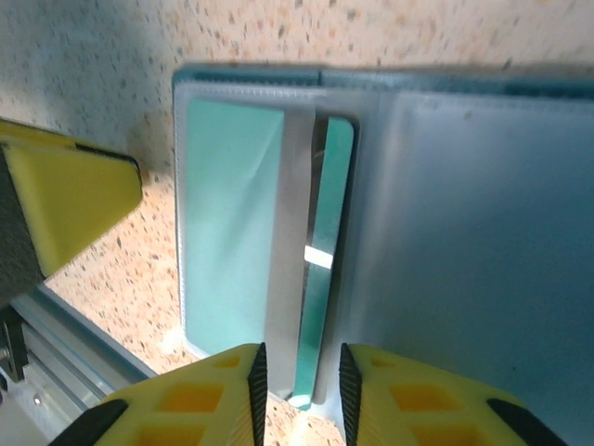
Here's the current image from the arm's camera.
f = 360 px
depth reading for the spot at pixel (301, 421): 13.0 centimetres
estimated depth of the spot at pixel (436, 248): 8.4 centimetres
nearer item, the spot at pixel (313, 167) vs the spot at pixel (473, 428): the spot at pixel (473, 428)
